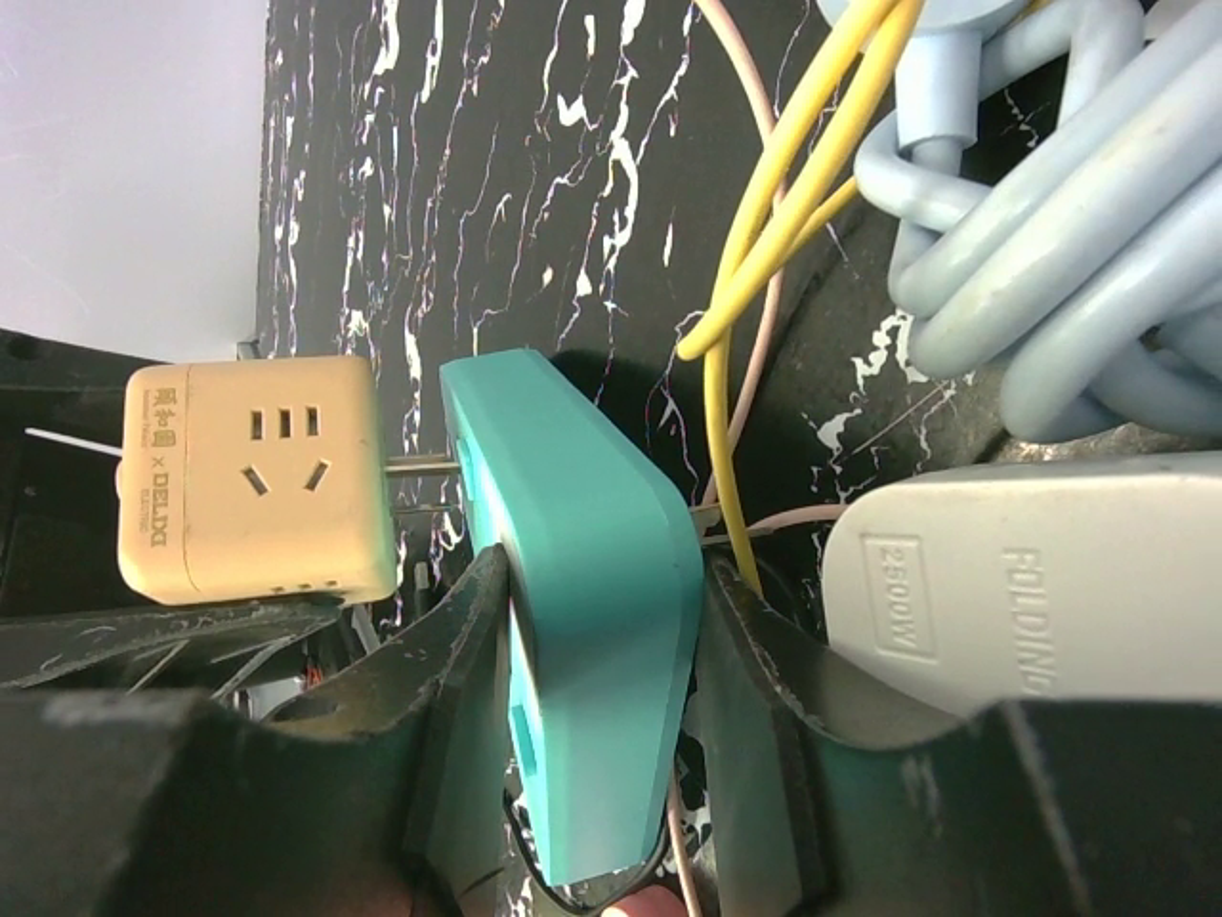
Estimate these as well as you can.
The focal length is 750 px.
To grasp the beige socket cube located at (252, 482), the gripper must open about 59 millimetres.
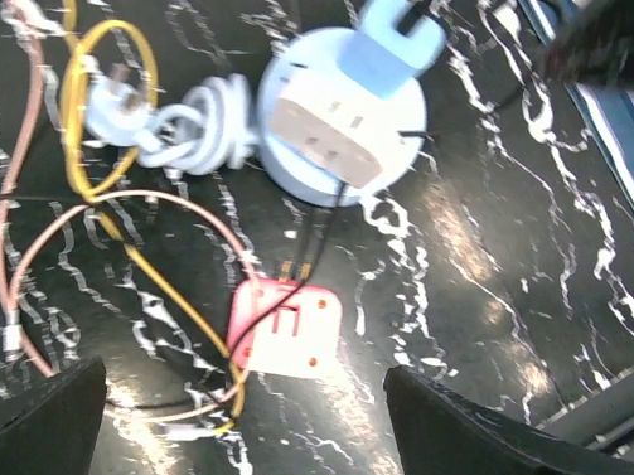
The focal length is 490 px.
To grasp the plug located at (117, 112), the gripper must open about 36 millimetres.
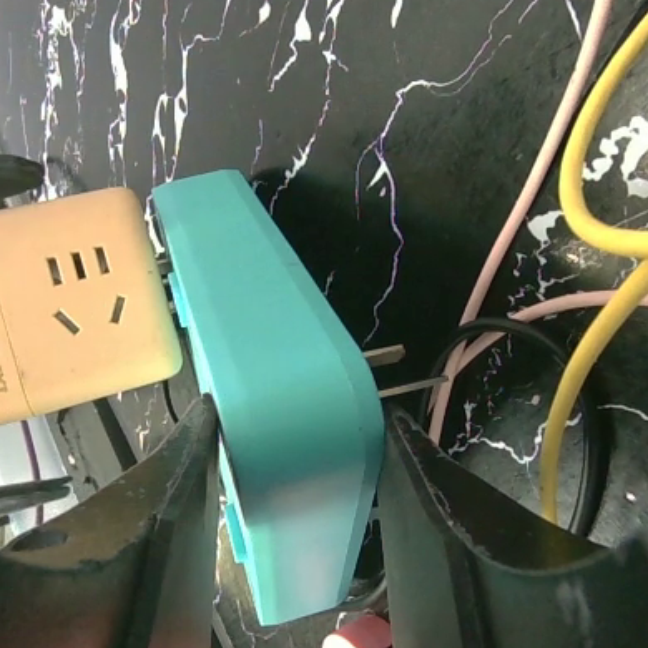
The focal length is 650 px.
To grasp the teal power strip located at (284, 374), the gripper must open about 30 millimetres.
